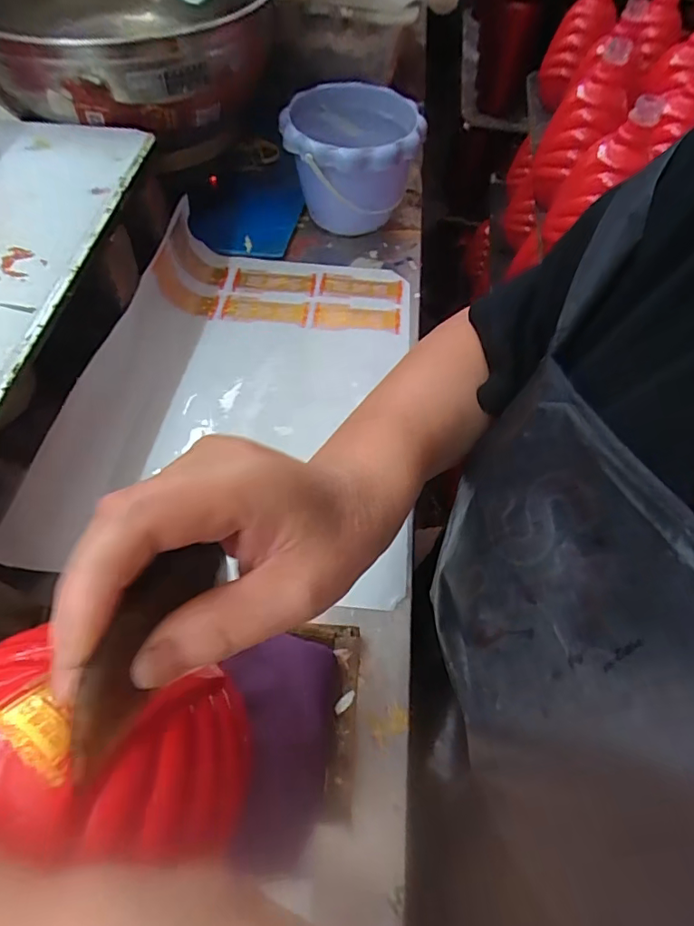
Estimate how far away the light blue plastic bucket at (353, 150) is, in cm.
62.5
